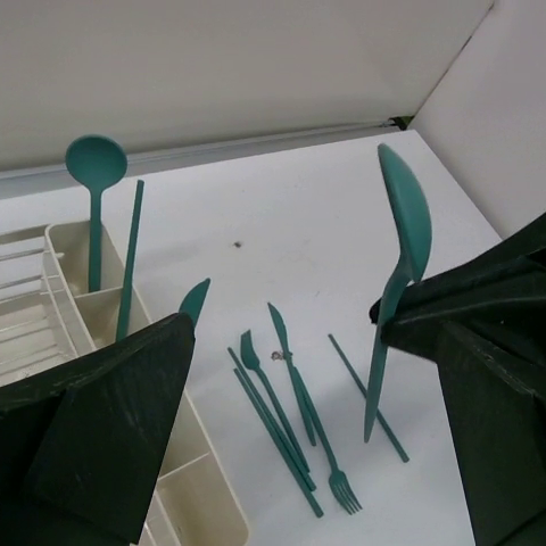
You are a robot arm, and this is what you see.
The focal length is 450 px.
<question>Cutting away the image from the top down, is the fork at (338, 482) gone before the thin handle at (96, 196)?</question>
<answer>no</answer>
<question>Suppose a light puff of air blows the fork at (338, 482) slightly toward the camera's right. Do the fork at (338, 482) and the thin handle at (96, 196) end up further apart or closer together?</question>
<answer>further apart</answer>
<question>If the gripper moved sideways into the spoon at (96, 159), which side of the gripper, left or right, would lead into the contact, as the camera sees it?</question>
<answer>left</answer>
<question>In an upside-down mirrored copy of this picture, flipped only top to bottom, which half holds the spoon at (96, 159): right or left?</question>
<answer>left</answer>
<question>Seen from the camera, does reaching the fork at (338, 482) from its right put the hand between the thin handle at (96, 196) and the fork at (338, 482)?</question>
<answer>no</answer>
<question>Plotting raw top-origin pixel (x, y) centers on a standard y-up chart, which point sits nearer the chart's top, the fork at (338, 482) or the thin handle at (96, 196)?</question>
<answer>the fork</answer>
